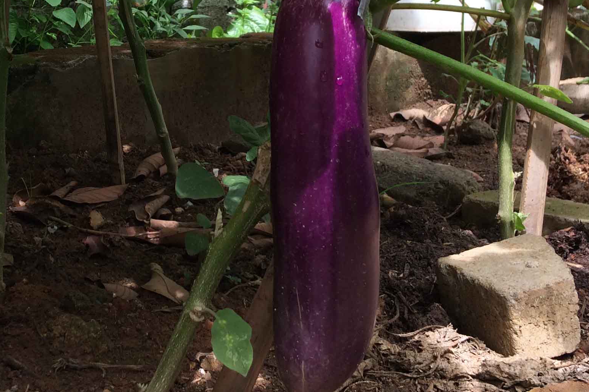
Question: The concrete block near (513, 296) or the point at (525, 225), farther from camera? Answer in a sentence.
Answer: Between the concrete block near (513, 296) and the point at (525, 225), the more distant from the lens is the point at (525, 225).

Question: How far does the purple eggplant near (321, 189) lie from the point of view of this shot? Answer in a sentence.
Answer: The photo places the purple eggplant near (321, 189) at a depth of 70.5 cm.

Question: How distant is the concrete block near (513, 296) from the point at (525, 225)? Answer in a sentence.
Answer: distance from the point at (525, 225) to the concrete block near (513, 296) is roughly 18.4 cm

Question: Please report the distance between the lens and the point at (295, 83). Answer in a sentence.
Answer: In this image, the depth of the point at (295, 83) is roughly 70.8 cm.

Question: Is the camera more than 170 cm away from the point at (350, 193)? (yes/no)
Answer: No.

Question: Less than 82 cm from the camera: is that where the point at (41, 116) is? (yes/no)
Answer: No.

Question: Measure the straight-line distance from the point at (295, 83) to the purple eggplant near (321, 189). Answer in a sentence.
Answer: Between the point at (295, 83) and the purple eggplant near (321, 189), the distance is 6.2 cm.

